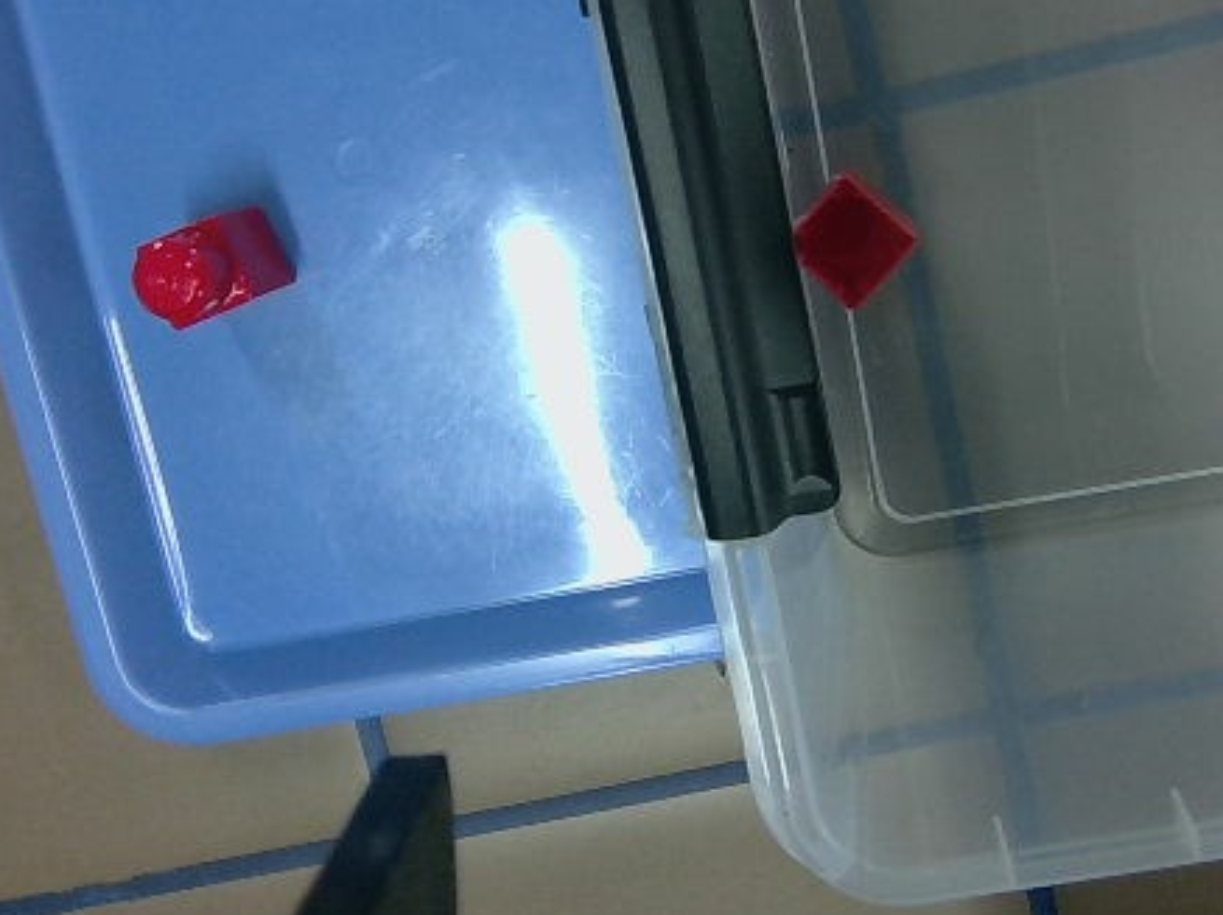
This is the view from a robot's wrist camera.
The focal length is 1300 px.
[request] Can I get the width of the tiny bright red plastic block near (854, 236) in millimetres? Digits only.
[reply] 32
